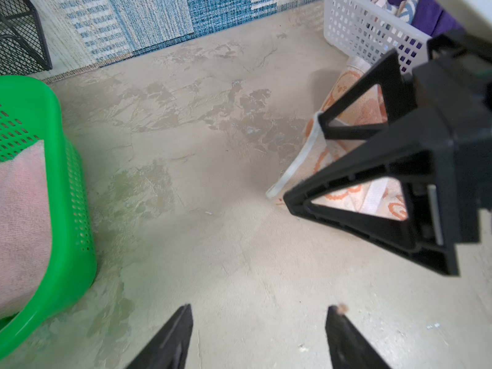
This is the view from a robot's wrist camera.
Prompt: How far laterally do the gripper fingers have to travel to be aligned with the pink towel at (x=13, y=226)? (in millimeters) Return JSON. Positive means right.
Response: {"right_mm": -263}

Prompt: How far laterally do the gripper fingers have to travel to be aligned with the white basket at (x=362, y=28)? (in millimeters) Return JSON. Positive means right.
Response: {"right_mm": 176}

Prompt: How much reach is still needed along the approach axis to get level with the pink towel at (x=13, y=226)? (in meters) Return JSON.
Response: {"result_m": 0.119}

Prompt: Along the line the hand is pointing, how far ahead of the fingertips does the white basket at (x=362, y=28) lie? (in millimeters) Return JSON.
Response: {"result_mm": 345}

